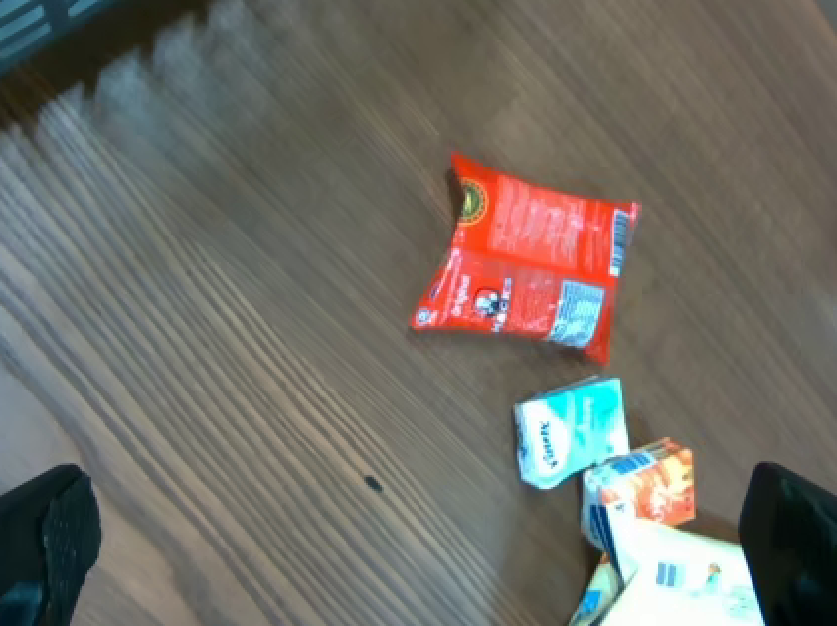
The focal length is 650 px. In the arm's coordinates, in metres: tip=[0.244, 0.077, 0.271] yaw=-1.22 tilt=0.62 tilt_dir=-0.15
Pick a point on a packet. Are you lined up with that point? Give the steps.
Packet: pixel (531, 269)
Going straight down, the gripper lands at: (253, 366)
Offset right in the picture ≈ 0.157 m
Offset up in the picture ≈ 0.059 m
Picture right, in the arm's axes = (cos(yaw), sin(yaw)) = (cos(-1.22), sin(-1.22)) = (0.344, -0.939)
Picture up, in the arm's axes = (-sin(yaw), cos(yaw)) = (0.939, 0.344)
Move = offset right × picture right + offset up × picture up = 0.157 × (0.344, -0.939) + 0.059 × (0.939, 0.344) = (0.109, -0.127) m
New position = tip + move = (0.244, 0.077) + (0.109, -0.127) = (0.353, -0.050) m
Length of the move = √(0.109² + (-0.127)²) = 0.167 m
Lined up (within 0.02 m)? 0.167 ≥ 0.02, so no
